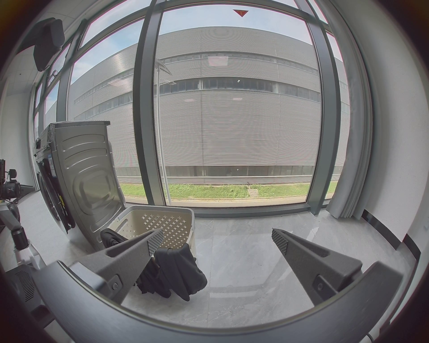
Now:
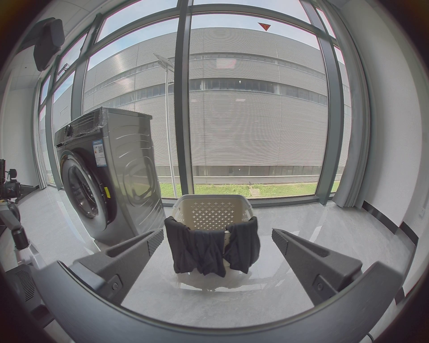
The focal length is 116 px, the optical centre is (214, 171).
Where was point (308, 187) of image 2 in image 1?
[298, 194]
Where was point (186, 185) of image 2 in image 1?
[150, 192]
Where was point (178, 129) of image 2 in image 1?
[137, 132]
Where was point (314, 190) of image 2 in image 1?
[306, 197]
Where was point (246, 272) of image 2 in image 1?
[187, 299]
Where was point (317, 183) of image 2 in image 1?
[309, 189]
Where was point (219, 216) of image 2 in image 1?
[172, 231]
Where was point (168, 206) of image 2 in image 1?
hidden
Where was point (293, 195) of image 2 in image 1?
[278, 203]
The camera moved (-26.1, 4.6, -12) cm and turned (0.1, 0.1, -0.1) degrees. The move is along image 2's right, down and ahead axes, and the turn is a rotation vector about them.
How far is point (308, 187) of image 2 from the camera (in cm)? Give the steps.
In image 1: (298, 194)
Lens distortion: too large to triangulate
Depth by eye ~ 110.5 cm
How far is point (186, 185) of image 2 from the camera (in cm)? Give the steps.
In image 1: (150, 192)
Lens distortion: too large to triangulate
Depth by eye ~ 93.3 cm
